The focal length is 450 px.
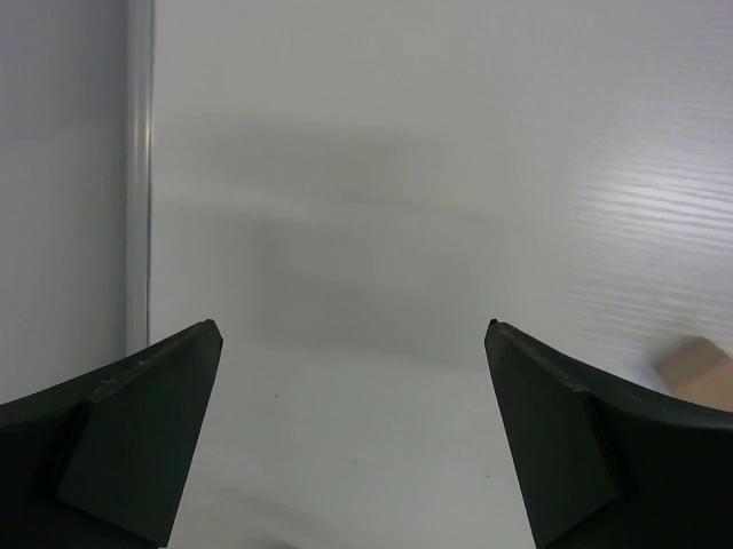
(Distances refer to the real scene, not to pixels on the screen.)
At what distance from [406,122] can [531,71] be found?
0.070m

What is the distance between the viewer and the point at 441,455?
282 mm

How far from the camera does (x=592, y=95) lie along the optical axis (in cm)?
22.2

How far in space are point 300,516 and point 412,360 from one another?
0.154 meters

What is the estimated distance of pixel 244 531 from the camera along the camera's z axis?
0.345m

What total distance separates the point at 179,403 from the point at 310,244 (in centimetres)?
17.5

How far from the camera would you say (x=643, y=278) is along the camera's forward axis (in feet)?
0.753

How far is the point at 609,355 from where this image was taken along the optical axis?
241 mm

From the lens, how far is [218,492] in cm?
34.7

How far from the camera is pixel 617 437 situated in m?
0.070

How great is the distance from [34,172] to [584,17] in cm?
38.6

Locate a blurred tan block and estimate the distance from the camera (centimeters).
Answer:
(693, 367), 21.3 centimeters

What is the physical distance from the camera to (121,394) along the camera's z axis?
3.59 inches

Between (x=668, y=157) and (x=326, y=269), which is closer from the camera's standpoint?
(x=668, y=157)

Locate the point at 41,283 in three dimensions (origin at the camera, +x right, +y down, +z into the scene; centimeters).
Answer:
(-27.0, 0.7, 36.4)

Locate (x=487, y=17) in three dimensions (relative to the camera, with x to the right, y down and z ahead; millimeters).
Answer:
(60, -134, 231)

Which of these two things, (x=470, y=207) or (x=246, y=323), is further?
(x=246, y=323)

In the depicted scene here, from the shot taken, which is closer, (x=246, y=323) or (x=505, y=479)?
(x=505, y=479)
